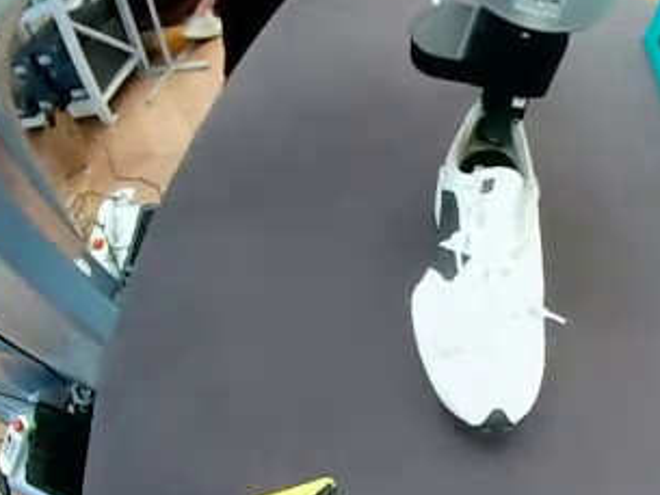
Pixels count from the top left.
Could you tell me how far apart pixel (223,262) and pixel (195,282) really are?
36 millimeters
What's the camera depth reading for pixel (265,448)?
363 millimeters
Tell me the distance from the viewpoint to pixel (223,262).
470 millimeters
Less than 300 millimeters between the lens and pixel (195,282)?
nope
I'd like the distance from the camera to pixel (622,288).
379 millimeters
